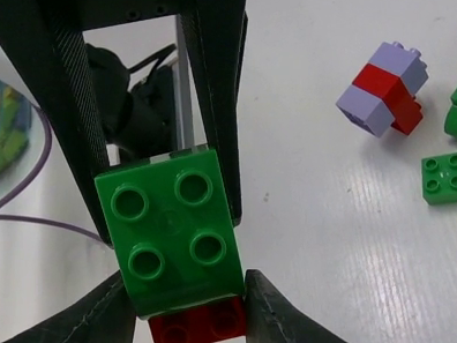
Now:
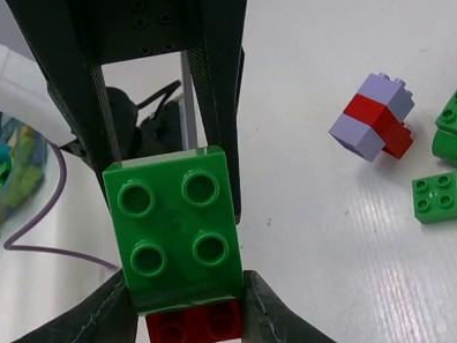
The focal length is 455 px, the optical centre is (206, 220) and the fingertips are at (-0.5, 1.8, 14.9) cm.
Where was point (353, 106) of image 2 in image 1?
[364, 77]
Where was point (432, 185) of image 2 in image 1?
[443, 164]
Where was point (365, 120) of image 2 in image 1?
[376, 93]
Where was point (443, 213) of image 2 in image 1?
[453, 194]
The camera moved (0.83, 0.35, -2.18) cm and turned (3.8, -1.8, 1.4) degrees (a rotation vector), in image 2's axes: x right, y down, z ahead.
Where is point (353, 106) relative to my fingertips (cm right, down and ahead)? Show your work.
Same point in image 1: (364, 77)
Lens distortion: small
With the camera's turn undone = (364, 77) rotated by (-3.8, 1.8, -1.4) degrees = (374, 104)
Parallax in x = 374 - 353 = 21 px
Pixels from centre = 374 - 206 = 168 px
Depth = (focal length × move right - pixels from centre × move ahead) / parallax = (455 × 0.83 - 168 × (-2.18)) / 21 = (377.65 - (-366.24)) / 21 = 743.89 / 21 = 35.4 cm
Right of the camera = (x - centre x) × depth / focal length = (353 - 206) × 35.4 / 455 = 11.4 cm
Down from the camera = (y - centre y) × depth / focal length = (106 - 220) × 35.4 / 455 = -8.9 cm
From the fingertips = (right, down, depth) - fingertips = (11.4, -8.9, 35.4) - (-0.5, 1.8, 14.9) = (11.9, -10.7, 20.5) cm
If I closed now, would that point be between the fingertips? no
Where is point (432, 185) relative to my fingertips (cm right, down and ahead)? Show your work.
Same point in image 1: (443, 164)
Lens distortion: small
With the camera's turn undone = (443, 164) rotated by (-3.8, 1.8, -1.4) degrees = (459, 188)
Parallax in x = 459 - 432 = 27 px
Pixels from centre = 459 - 206 = 253 px
Depth = (focal length × move right - pixels from centre × move ahead) / parallax = (455 × 0.83 - 253 × (-2.18)) / 27 = (377.65 - (-551.54)) / 27 = 929.19 / 27 = 34.4 cm
Right of the camera = (x - centre x) × depth / focal length = (432 - 206) × 34.4 / 455 = 17.1 cm
Down from the camera = (y - centre y) × depth / focal length = (185 - 220) × 34.4 / 455 = -2.6 cm
From the fingertips = (right, down, depth) - fingertips = (17.1, -2.6, 34.4) - (-0.5, 1.8, 14.9) = (17.6, -4.4, 19.5) cm
If I closed now, would that point be between the fingertips? no
